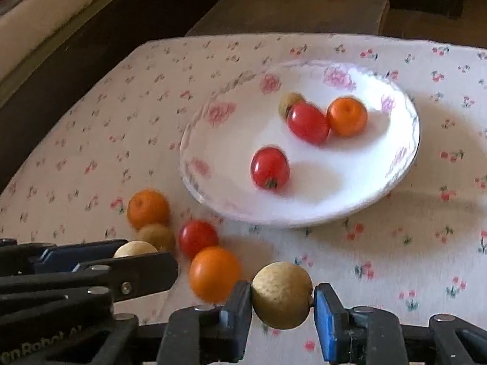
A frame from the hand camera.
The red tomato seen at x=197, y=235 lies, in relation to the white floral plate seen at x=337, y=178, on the left side of it in the image.
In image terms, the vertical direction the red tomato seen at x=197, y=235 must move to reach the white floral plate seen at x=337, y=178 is up.
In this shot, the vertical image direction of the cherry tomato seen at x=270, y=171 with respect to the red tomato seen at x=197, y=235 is up.
